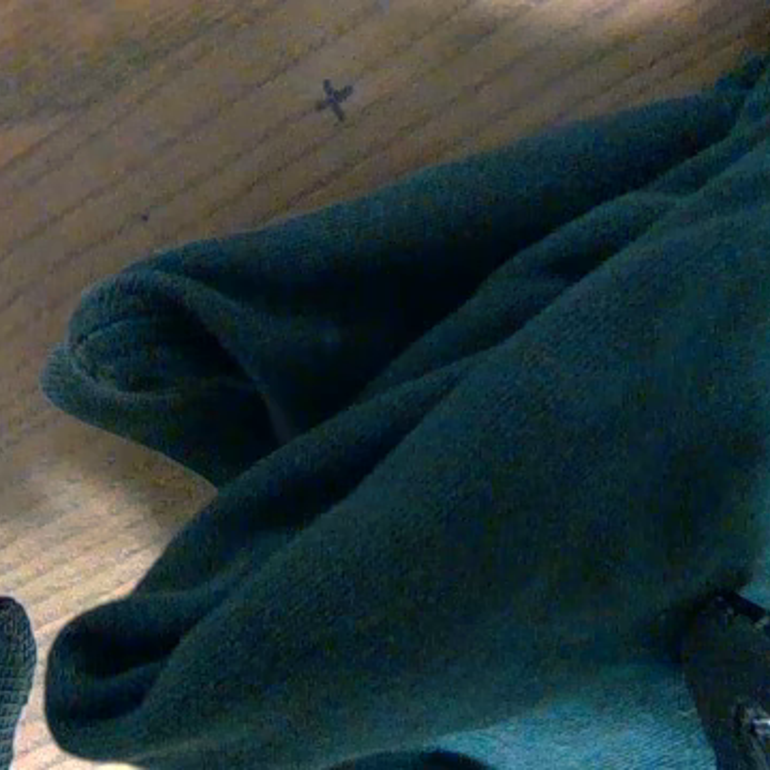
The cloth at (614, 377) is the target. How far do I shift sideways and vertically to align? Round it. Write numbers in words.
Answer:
Three centimetres right, four centimetres up
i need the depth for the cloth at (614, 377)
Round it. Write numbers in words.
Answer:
Seven centimetres
